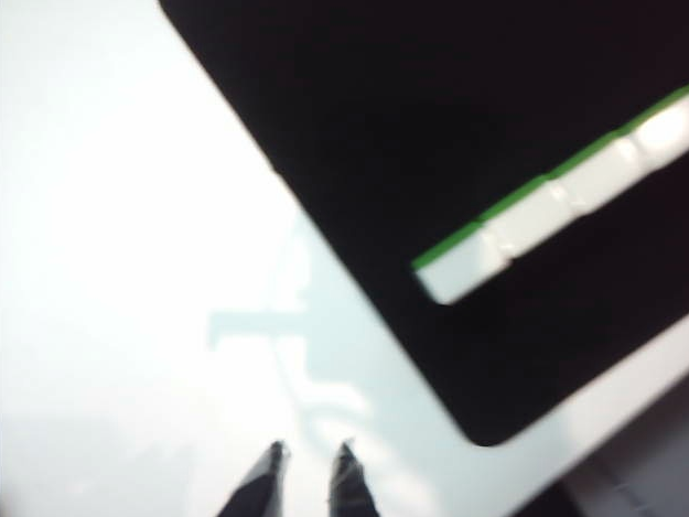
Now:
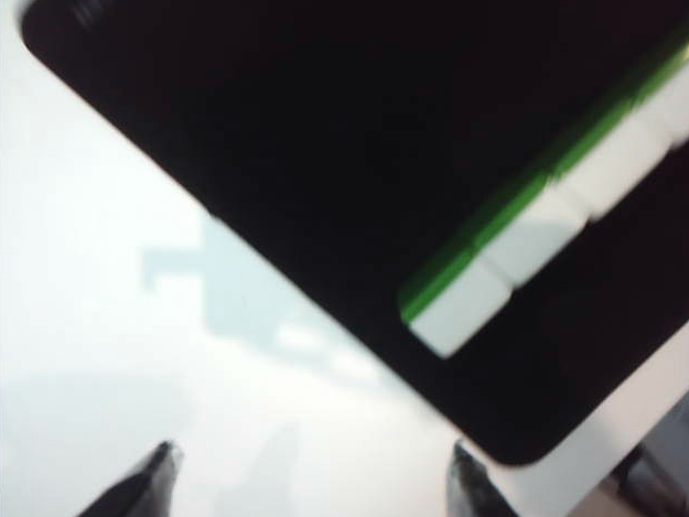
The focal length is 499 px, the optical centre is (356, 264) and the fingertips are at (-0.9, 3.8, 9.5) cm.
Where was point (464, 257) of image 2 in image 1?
[472, 226]
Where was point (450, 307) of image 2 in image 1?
[455, 262]
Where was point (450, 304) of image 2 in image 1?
[455, 260]
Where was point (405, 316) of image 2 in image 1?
[414, 264]
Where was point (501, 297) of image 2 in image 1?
[498, 262]
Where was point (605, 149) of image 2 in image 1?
[596, 160]
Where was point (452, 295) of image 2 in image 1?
[458, 253]
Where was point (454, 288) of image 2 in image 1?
[461, 247]
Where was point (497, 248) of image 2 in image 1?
[500, 223]
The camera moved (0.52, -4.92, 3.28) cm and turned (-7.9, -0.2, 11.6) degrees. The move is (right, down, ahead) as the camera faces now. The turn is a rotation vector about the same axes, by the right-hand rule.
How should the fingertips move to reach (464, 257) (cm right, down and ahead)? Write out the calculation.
In image 1: (472, 226)
Lens distortion: small
With the camera's turn undone = (472, 226) rotated by (7.9, 0.2, -11.6) degrees = (459, 132)
Disparity in y = 132 - 257 = -125 px
Pixels from centre = 132 - 264 = -132 px
Depth = (focal length × move down - pixels from centre × move ahead) / disparity = (499 × (-4.92) - (-132) × 3.28) / (-125) = (-2455.08 - (-432.96)) / (-125) = -2022.12 / (-125) = 16.2 cm
Right of the camera = (x - centre x) × depth / focal length = (464 - 356) × 16.2 / 499 = 3.5 cm
Down from the camera = (y - centre y) × depth / focal length = (257 - 264) × 16.2 / 499 = -0.2 cm
From the fingertips = (right, down, depth) - fingertips = (3.5, -0.2, 16.2) - (-0.9, 3.8, 9.5) = (4.4, -4.0, 6.7) cm
Would closing now pinch that exact spot? no
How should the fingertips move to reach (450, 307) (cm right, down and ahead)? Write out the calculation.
In image 1: (455, 262)
Lens distortion: small
With the camera's turn undone = (455, 262) rotated by (7.9, 0.2, -11.6) degrees = (449, 173)
Disparity in y = 173 - 307 = -134 px
Pixels from centre = 173 - 264 = -91 px
Depth = (focal length × move down - pixels from centre × move ahead) / disparity = (499 × (-4.92) - (-91) × 3.28) / (-134) = (-2455.08 - (-298.48)) / (-134) = -2156.6 / (-134) = 16.1 cm
Right of the camera = (x - centre x) × depth / focal length = (450 - 356) × 16.1 / 499 = 3.0 cm
Down from the camera = (y - centre y) × depth / focal length = (307 - 264) × 16.1 / 499 = 1.4 cm
From the fingertips = (right, down, depth) - fingertips = (3.0, 1.4, 16.1) - (-0.9, 3.8, 9.5) = (3.9, -2.4, 6.6) cm
Would closing now pinch that exact spot? no
